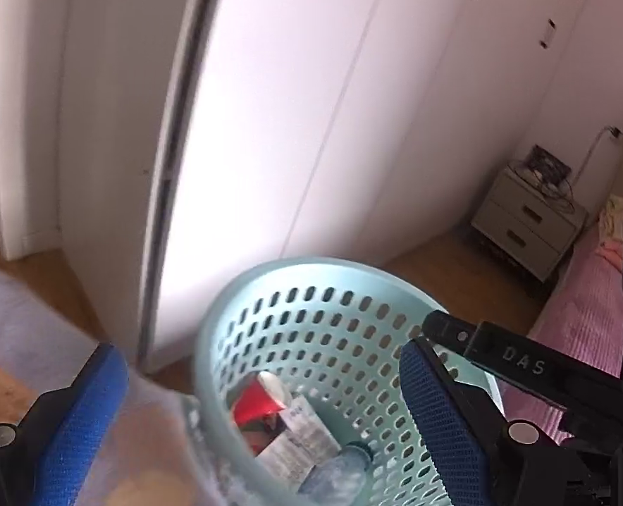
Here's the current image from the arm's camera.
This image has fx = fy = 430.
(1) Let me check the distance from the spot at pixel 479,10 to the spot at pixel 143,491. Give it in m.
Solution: 1.222
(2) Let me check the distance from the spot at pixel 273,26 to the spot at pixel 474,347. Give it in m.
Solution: 0.562
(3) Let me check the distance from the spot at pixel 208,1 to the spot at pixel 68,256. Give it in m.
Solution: 0.982
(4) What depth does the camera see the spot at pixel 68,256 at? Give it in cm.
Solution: 117.3
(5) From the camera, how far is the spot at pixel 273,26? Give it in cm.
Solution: 56.8
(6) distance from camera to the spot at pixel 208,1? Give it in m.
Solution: 0.486
